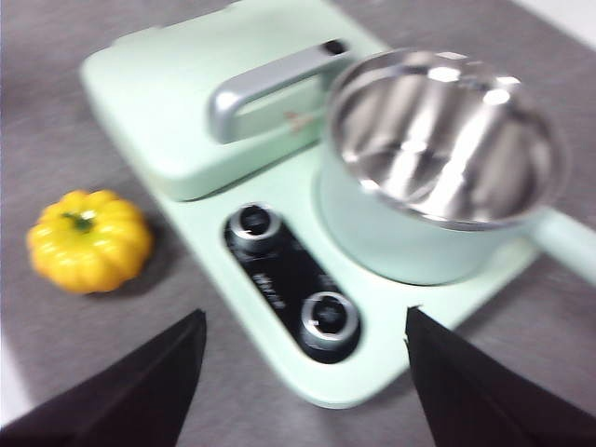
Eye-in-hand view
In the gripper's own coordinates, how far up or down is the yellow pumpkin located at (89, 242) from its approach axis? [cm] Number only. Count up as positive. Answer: -5.2
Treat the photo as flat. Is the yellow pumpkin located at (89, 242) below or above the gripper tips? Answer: above
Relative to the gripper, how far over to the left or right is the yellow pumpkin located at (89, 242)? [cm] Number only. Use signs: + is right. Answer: -15.7
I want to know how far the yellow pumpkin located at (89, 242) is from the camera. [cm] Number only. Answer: 30.6
